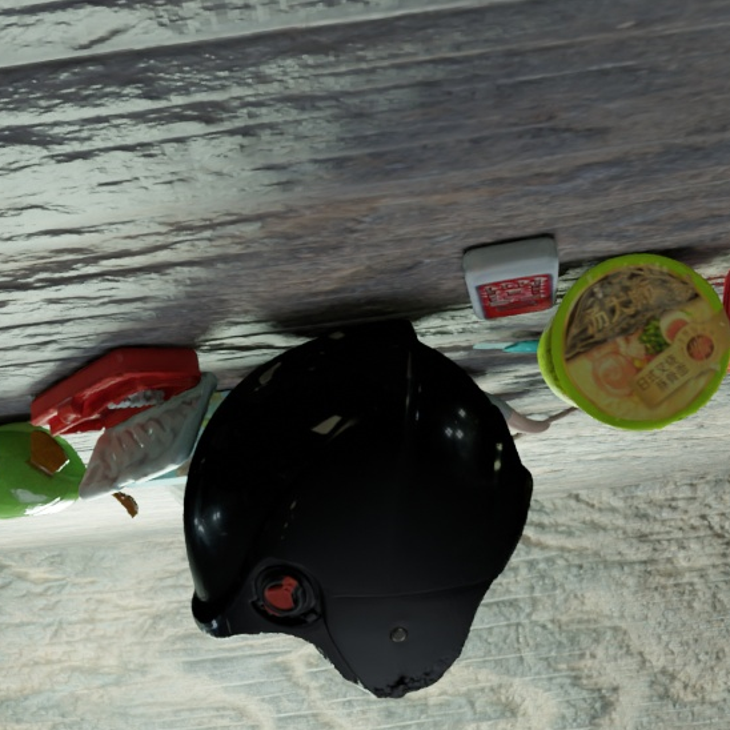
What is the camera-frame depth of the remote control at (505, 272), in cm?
76.8
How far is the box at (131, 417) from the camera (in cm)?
96.5
